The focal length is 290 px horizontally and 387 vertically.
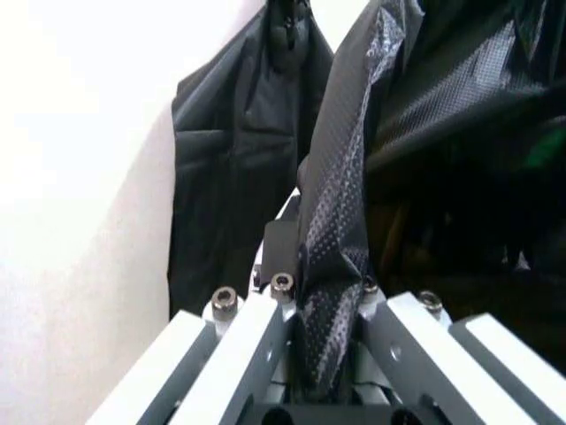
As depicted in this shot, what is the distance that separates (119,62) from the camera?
0.304 meters

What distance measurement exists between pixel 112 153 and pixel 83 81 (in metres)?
0.061

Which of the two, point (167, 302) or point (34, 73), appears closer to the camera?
point (34, 73)

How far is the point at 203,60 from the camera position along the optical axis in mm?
336

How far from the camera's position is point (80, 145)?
307mm

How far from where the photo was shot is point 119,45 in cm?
30.0

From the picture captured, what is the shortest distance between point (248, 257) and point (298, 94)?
6.98 inches

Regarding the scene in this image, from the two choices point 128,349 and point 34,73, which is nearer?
point 34,73

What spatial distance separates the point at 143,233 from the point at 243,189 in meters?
0.131

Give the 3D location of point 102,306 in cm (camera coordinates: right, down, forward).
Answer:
(-22.2, 8.6, 35.3)

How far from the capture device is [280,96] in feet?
1.218

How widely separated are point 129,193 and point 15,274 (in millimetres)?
131

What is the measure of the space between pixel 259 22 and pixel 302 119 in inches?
4.15

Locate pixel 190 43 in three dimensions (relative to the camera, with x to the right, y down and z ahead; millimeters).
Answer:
(-104, -146, 328)

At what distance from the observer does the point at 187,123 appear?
11.14 inches

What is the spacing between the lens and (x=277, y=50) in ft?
1.160

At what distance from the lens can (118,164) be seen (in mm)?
328

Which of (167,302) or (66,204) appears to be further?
(167,302)

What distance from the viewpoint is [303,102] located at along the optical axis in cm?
38.2

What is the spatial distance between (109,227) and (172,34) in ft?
0.600

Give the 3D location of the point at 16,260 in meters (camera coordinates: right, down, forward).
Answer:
(-0.286, 0.038, 0.307)
